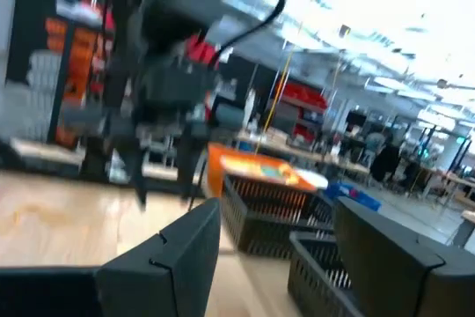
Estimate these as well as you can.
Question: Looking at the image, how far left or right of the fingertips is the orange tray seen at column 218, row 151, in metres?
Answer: Left by 0.06 metres.

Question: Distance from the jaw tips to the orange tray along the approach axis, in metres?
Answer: Roughly 0.35 metres.

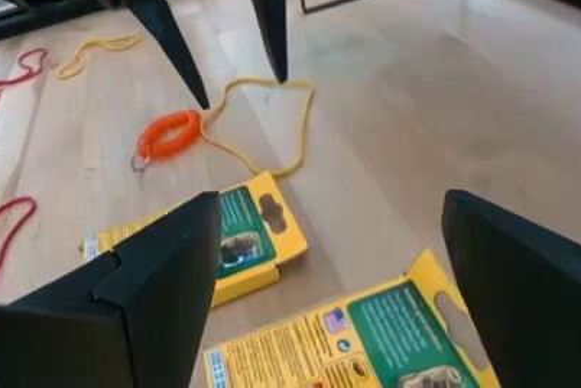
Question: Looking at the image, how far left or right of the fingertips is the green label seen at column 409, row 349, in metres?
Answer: Right by 0.04 metres.

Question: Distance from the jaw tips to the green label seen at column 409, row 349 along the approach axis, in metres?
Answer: Roughly 0.05 metres.

